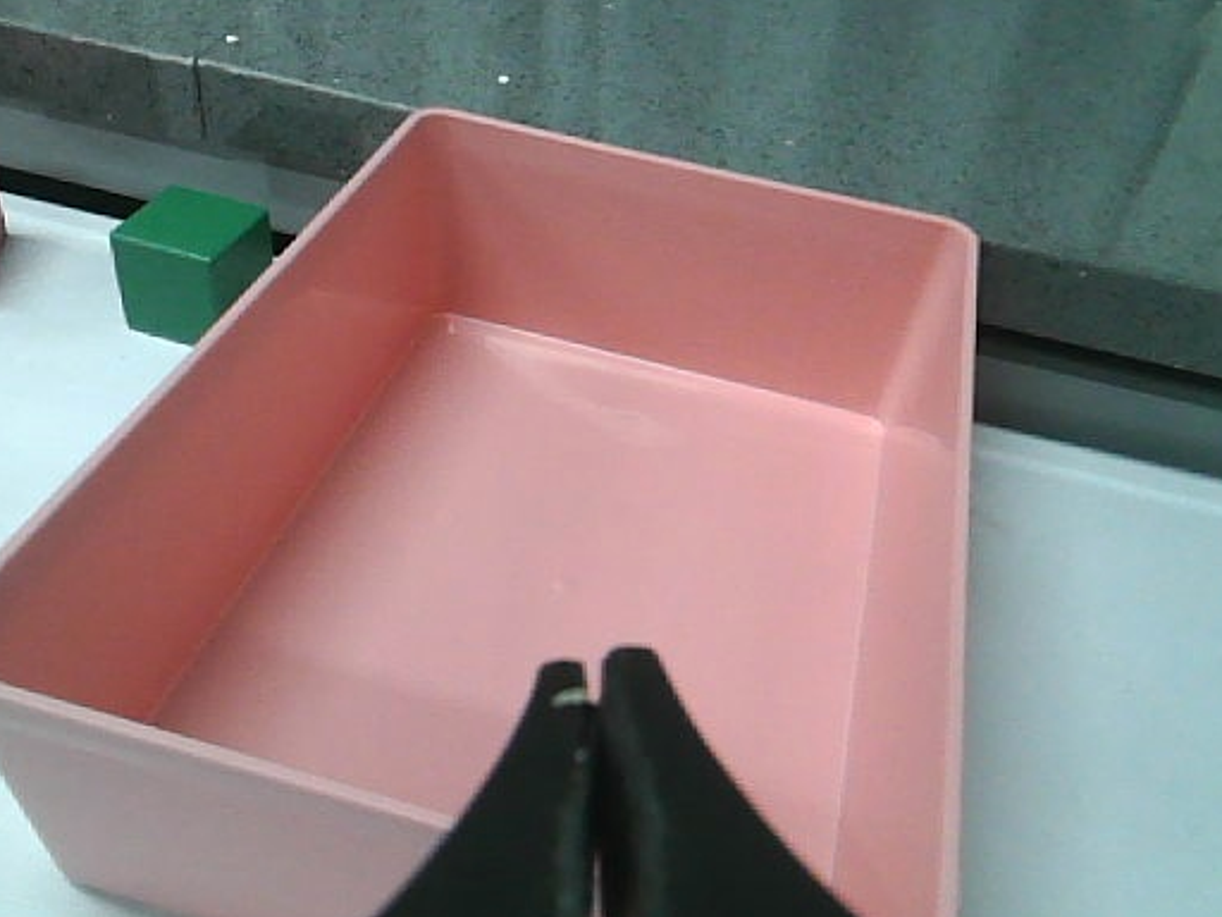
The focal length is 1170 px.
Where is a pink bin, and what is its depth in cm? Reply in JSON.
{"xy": [562, 397], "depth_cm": 52.1}
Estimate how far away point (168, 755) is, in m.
0.263
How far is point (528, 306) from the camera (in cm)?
54.7
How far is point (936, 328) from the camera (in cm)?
47.7
